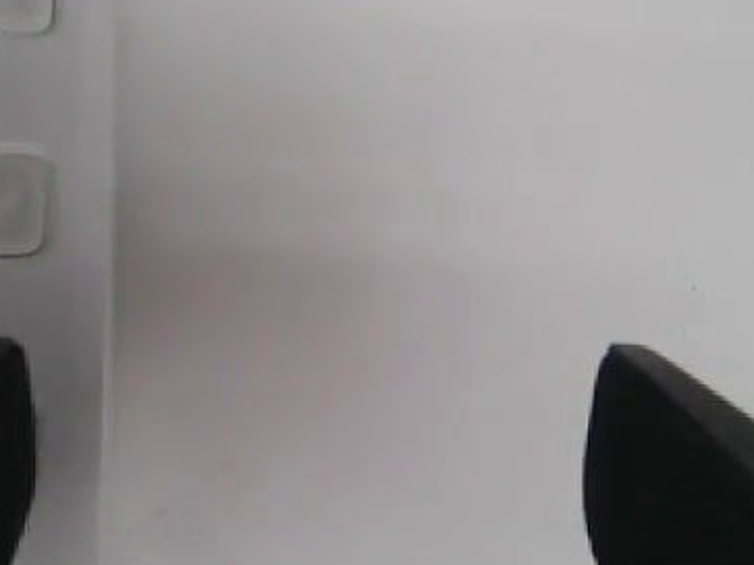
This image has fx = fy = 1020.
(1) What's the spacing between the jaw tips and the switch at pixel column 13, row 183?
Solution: Looks like 0.078 m.
